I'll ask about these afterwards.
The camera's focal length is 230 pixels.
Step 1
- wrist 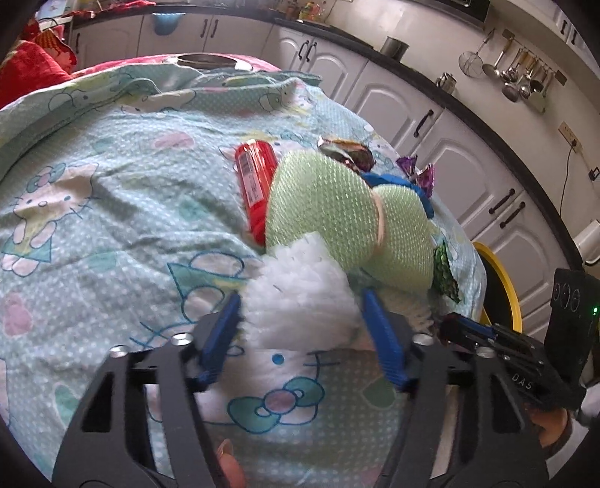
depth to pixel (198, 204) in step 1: 15 centimetres
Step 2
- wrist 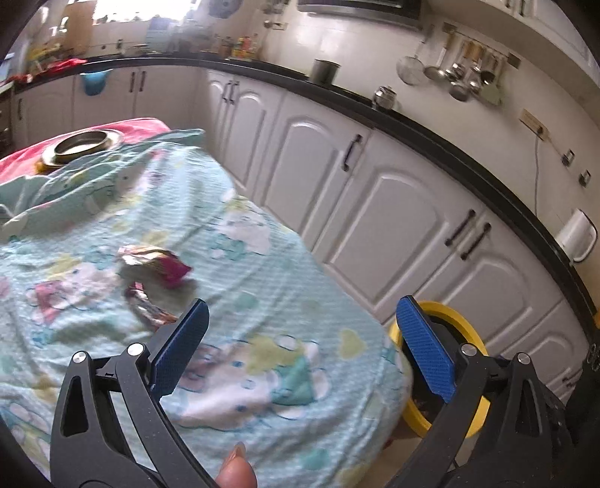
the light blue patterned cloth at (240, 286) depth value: 22 centimetres
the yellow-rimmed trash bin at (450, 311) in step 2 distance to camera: 38 centimetres
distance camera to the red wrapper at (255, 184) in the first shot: 16 centimetres
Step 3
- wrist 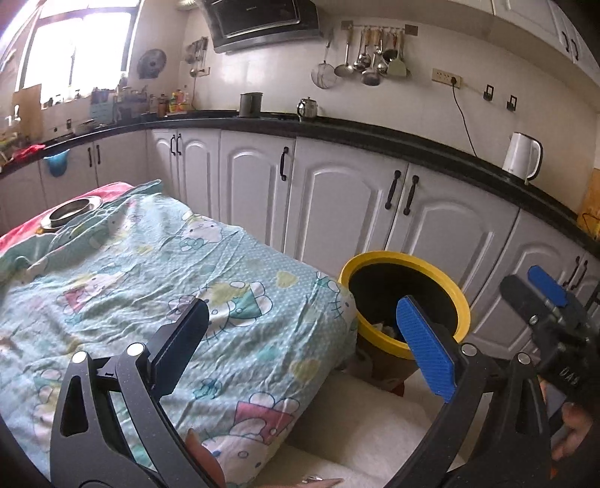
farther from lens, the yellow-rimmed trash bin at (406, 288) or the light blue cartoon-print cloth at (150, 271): the yellow-rimmed trash bin
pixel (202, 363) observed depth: 18 centimetres
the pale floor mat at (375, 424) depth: 19 centimetres
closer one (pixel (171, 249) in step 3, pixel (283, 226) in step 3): pixel (171, 249) in step 3
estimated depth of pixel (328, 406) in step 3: 22 centimetres
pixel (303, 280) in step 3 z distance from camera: 32 centimetres
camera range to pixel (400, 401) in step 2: 17 centimetres
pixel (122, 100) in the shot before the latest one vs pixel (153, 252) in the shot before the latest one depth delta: 66 centimetres
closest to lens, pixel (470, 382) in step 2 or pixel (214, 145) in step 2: pixel (470, 382) in step 2
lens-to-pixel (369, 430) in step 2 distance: 14 centimetres
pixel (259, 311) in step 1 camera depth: 10 centimetres
